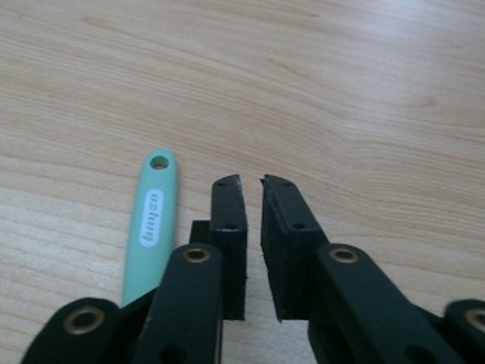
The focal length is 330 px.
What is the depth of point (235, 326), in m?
0.117
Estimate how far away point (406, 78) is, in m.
0.197
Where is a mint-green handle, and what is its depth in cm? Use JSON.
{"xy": [149, 220], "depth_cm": 12.6}
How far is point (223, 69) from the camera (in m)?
0.187
